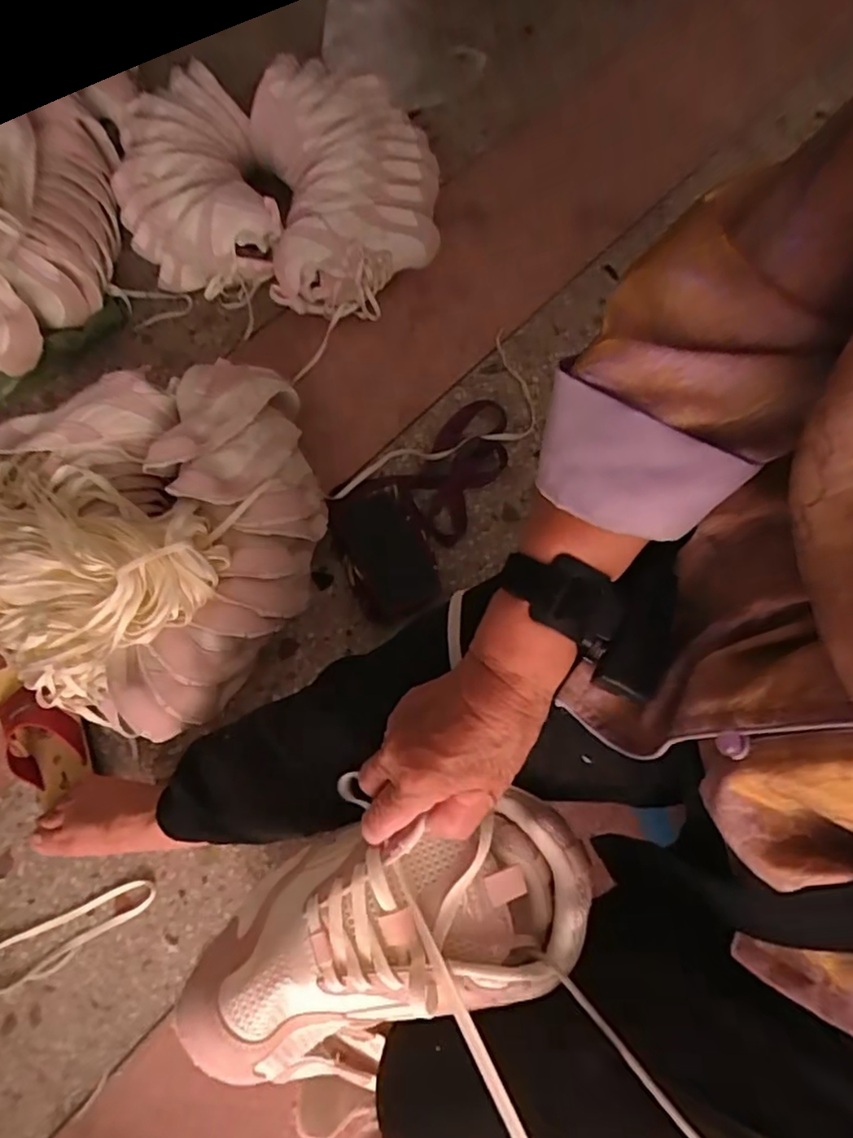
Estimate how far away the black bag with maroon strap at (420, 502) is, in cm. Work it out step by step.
Endpoints: (330, 541), (507, 415)
Real size ≈ 29.4 cm
Size in pixels = sqrt((507 - 330)^2 + (541 - 415)^2) = 217 px
Focal length ≈ 610 px
Distance from the camera = focal length * real size / size in pixels = 610 * 29.4 / 217 = 82.6 cm
